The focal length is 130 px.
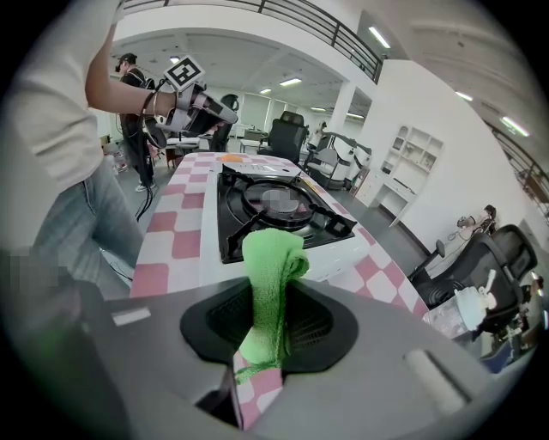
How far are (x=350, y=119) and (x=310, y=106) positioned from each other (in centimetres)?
207.2

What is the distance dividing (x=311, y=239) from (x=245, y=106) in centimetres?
682.0

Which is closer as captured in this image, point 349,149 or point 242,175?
point 242,175

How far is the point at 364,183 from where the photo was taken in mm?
2330

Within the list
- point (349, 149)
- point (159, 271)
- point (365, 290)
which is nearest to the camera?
point (159, 271)

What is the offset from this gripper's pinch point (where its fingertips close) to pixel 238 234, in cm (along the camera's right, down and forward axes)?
(-3.0, -3.3, 2.7)

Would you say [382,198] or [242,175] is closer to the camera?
[242,175]

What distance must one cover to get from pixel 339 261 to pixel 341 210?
1.083ft

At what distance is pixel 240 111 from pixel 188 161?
248.94 inches

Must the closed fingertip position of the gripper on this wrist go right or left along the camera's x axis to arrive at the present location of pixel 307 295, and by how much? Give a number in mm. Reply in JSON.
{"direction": "right", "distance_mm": 29}

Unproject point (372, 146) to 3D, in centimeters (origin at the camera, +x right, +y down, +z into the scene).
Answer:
(232.3, -160.6, 237.1)

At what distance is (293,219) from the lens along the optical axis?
0.182 metres

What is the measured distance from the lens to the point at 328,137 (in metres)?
2.133

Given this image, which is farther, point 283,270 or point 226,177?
point 226,177

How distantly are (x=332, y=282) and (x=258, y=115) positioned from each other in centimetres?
687.5

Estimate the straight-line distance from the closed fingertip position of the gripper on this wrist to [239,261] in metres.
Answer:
0.035

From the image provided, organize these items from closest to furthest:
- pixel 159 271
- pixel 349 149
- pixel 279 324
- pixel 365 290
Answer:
pixel 279 324, pixel 159 271, pixel 365 290, pixel 349 149

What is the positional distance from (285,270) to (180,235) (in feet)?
0.767

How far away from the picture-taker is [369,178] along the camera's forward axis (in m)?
2.228

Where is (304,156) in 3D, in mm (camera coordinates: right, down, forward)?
(689, -1314, 2725)

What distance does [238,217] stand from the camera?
0.579 ft

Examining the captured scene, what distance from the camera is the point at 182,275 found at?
166 millimetres

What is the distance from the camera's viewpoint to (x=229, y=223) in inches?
6.44

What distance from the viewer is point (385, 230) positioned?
187.1 cm

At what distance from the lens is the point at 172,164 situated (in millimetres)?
2040

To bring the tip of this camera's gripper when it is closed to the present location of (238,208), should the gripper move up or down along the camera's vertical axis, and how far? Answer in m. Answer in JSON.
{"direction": "up", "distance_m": 0.063}

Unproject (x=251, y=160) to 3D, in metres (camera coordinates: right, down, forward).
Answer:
(-0.111, -0.280, 0.626)
